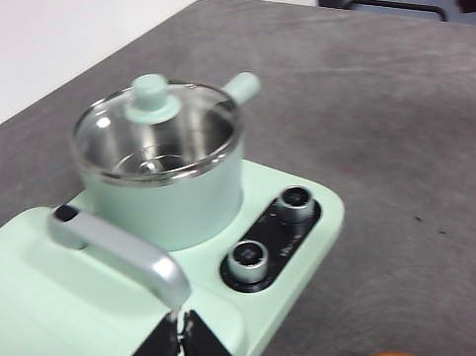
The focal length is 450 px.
### is the grill plate located at column 16, row 325 on the gripper's right side
No

### Checking: how far is the grill plate located at column 16, row 325 from my camera right now? Report lengths in centimetres.
34.1

